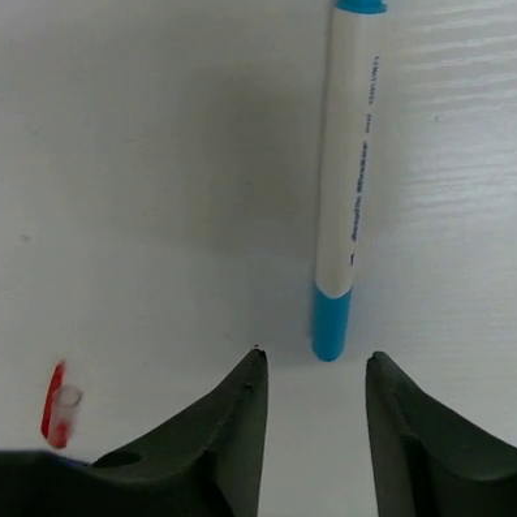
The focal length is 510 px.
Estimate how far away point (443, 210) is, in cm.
16.4
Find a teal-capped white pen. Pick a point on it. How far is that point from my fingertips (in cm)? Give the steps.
Where the fingertips would meet: pixel (316, 359), depth ~ 14.9 cm
Teal-capped white pen: pixel (349, 162), depth ~ 15.4 cm
Forward = object depth - fingertip depth = 15.4 - 14.9 = 0.5 cm
Right of the fingertips ~ 1.0 cm
Down from the fingertips ~ -5.8 cm
Distance = sqrt(forward**2 + right**2 + down**2) = sqrt(0.5**2 + 1.0**2 + (-5.8)**2) = 5.9 cm
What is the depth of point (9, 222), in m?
0.169
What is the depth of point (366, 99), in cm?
14.3
